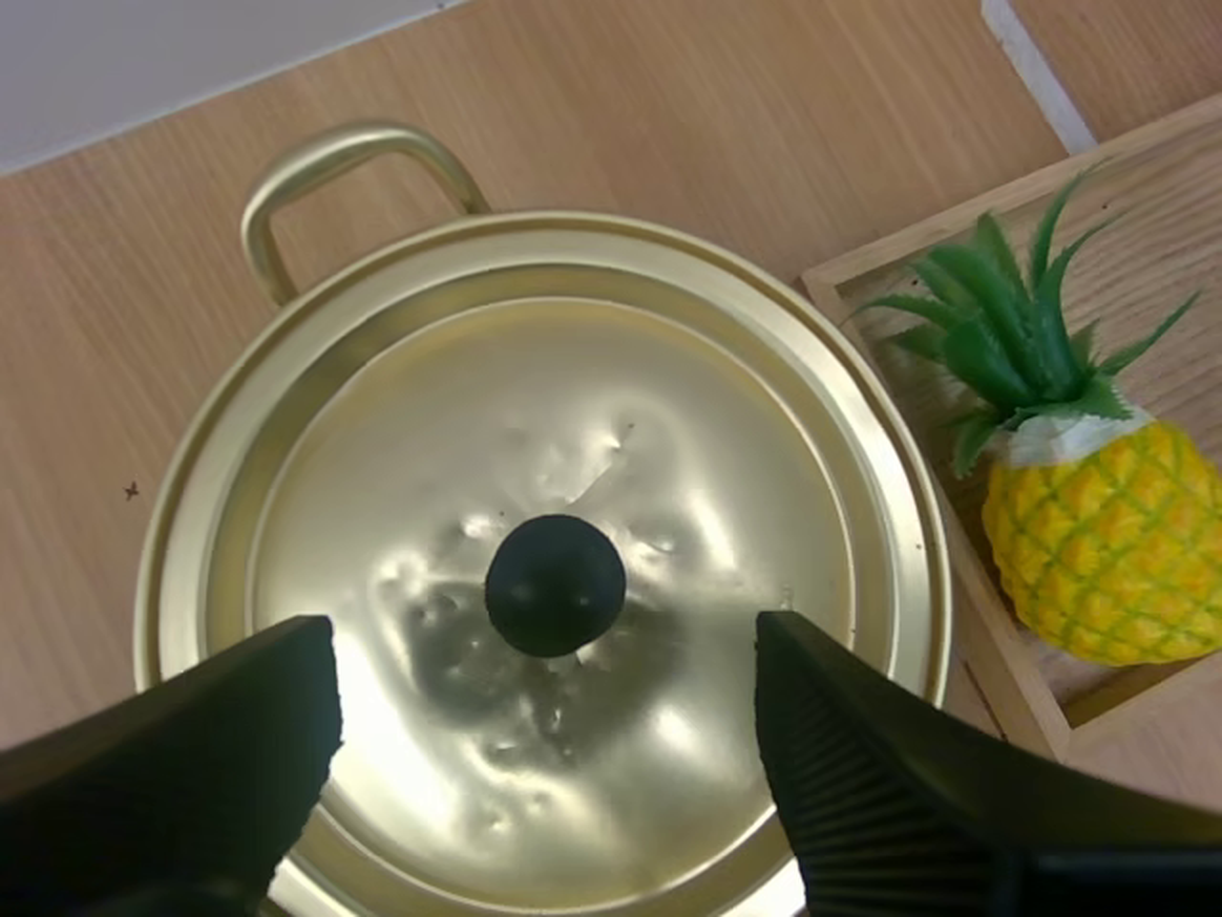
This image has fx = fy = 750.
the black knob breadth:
28 millimetres
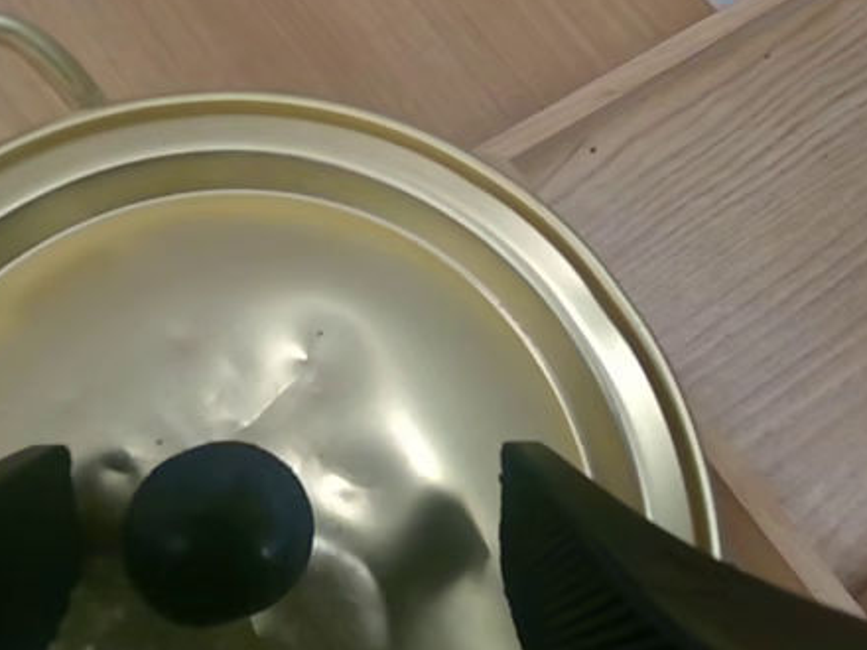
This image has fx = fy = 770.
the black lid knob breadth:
30 millimetres
